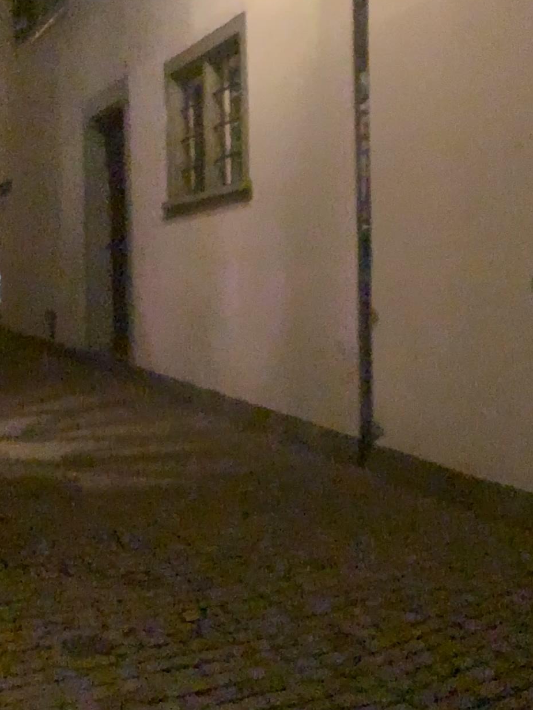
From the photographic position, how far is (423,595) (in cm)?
379

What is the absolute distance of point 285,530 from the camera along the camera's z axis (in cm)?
464

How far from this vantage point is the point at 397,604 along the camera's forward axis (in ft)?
12.2

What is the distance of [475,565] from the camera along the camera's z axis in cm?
406

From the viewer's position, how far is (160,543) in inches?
177

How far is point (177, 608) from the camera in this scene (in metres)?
3.72

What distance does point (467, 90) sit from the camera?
4838 mm

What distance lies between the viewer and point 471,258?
4.89m

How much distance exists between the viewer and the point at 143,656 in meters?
3.29
